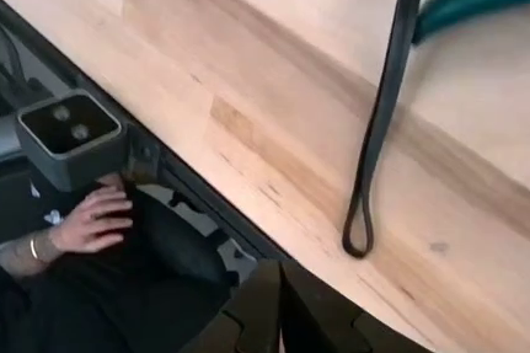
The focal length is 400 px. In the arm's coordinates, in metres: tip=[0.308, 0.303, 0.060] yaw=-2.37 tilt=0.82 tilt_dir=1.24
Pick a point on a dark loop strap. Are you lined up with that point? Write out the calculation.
Dark loop strap: at (403, 15)
Where the gripper would land if lowered straight down: (403, 170)
Gap right in the image ≈ -0.012 m
Gap up in the image ≈ 0.052 m
Image right, in the arm's axes = (cos(yaw), sin(yaw)) = (cos(-2.37), sin(-2.37)) = (-0.717, -0.697)
Image up, in the arm's axes = (-sin(yaw), cos(yaw)) = (0.697, -0.717)
Move = gap right × image right + gap up × image up = -0.012 × (-0.717, -0.697) + 0.052 × (0.697, -0.717) = (0.045, -0.029) m
New position = tip + move = (0.308, 0.303) + (0.045, -0.029) = (0.353, 0.274) m
Length of the move = √(0.045² + (-0.029)²) = 0.054 m
Lined up (within 0.02 m)? 0.054 ≥ 0.02, so no
